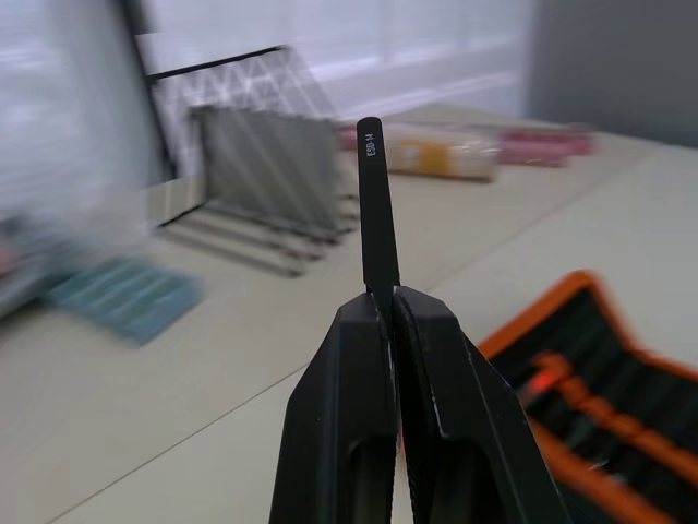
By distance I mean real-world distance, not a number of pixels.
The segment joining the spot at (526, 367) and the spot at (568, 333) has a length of 37 mm.
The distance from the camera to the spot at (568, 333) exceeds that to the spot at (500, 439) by 191 mm.
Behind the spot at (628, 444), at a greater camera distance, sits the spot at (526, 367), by 35 mm.
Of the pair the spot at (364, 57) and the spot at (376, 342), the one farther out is the spot at (364, 57).
